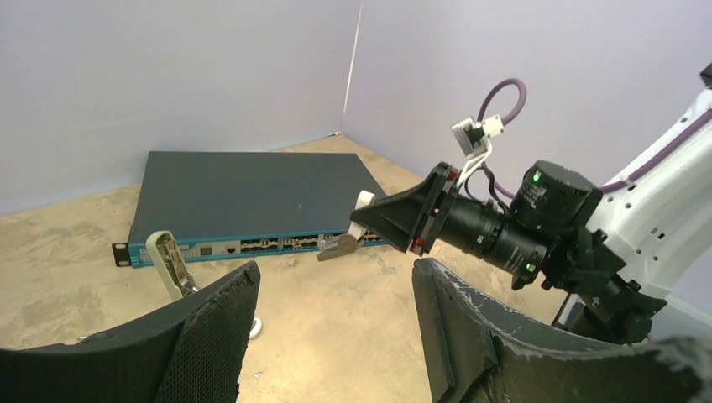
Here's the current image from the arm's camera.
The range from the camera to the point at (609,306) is forty-four centimetres.
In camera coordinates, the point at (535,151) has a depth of seventy-five centimetres.
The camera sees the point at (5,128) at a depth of fifty-three centimetres.
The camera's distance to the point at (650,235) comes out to thirty-nine centimetres.
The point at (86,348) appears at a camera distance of six centimetres.
